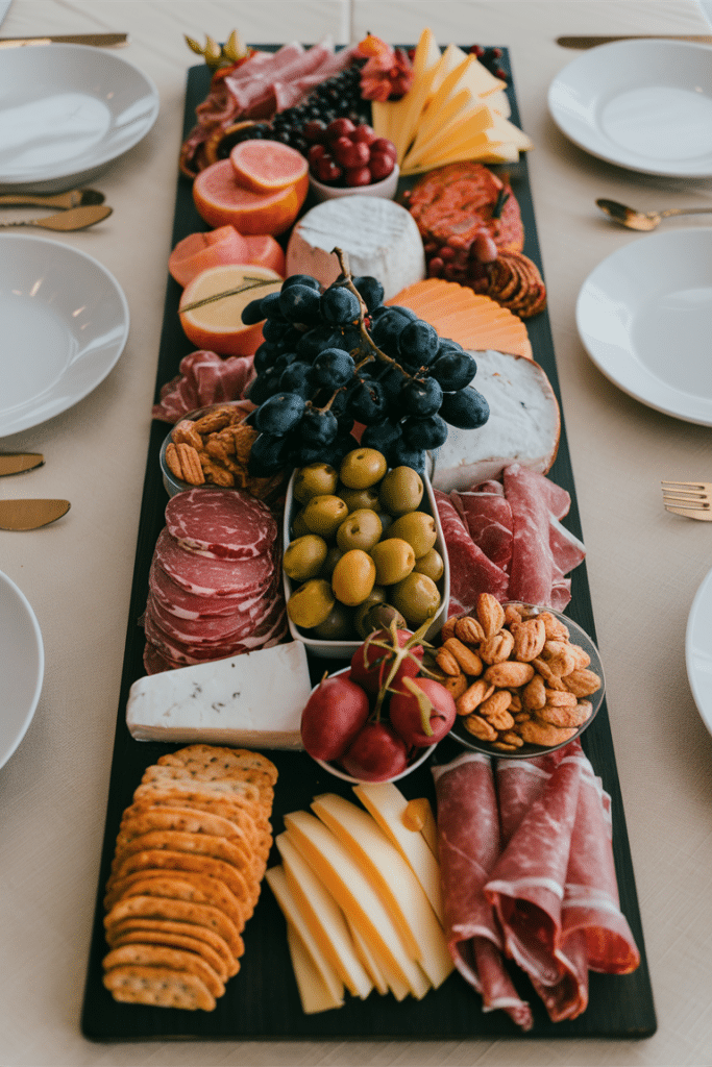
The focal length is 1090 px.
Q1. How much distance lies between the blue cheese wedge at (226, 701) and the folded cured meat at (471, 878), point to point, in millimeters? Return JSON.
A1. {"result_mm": 167}

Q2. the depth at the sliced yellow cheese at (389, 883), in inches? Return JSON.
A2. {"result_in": 21.9}

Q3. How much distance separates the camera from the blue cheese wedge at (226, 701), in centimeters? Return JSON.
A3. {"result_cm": 61.8}

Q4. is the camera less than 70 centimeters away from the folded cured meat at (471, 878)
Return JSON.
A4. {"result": true}

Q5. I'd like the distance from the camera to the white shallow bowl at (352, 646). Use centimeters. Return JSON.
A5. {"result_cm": 62.2}

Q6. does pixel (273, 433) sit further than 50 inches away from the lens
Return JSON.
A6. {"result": false}

